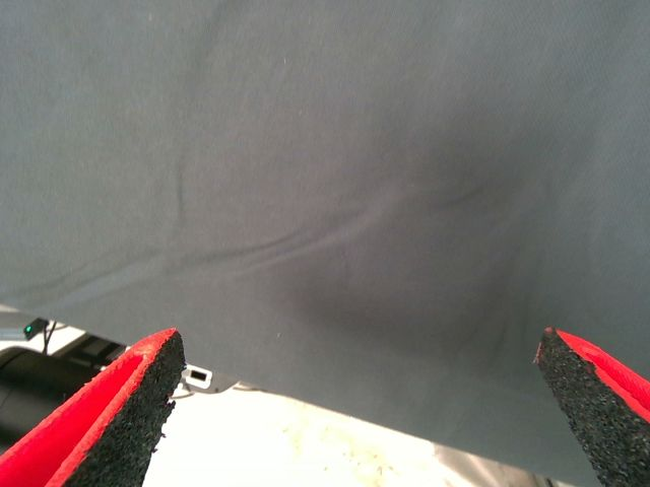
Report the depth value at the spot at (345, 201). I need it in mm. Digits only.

164

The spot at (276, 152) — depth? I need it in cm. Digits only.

15.8

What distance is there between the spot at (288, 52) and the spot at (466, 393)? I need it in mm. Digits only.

178

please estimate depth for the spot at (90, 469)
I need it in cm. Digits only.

6.1

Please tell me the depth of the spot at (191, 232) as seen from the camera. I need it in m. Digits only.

0.175

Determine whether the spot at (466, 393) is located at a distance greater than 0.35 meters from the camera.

No

